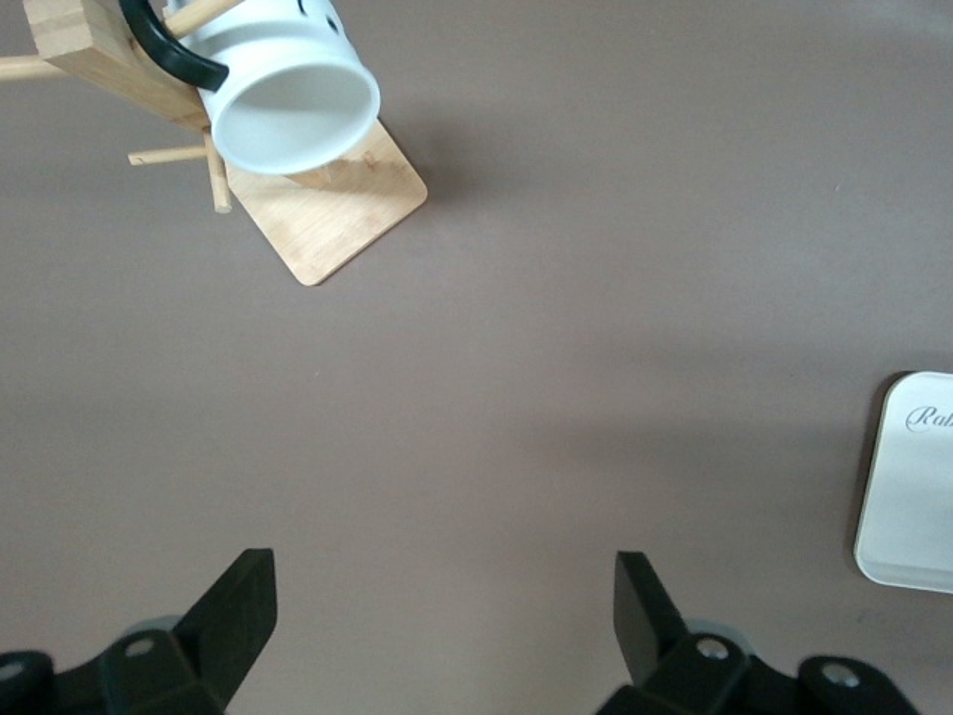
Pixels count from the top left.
The TCP reaches the black loop handle after a tool-frame translation of 4.9 inches to the left, 7.4 inches up and 4.5 inches forward.
In the plane at right angles to the fingers, the tool must move to align with the cup by 3.4 inches to the left and 7.4 inches up.
The cup appears at a camera distance of 11.5 inches.
